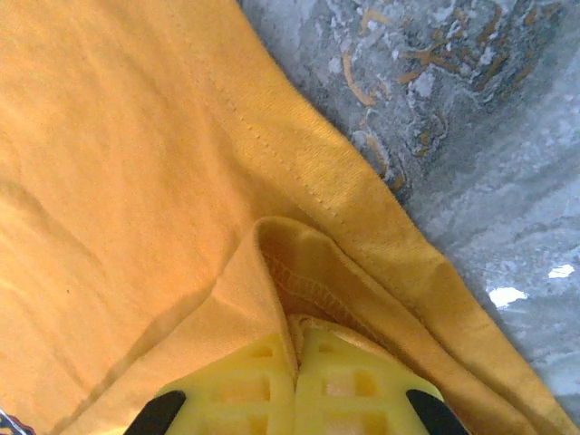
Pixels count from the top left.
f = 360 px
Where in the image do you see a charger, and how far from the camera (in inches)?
I don't see the charger anywhere in the frame.
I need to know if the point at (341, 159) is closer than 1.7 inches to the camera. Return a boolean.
False
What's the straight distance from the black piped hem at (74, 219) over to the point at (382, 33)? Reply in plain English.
This photo doesn't show any black piped hem.
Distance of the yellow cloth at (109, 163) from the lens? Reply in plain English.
Seen from the camera, the yellow cloth at (109, 163) lies at a depth of 5 inches.
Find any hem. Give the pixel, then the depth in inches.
(294, 337), 3 inches
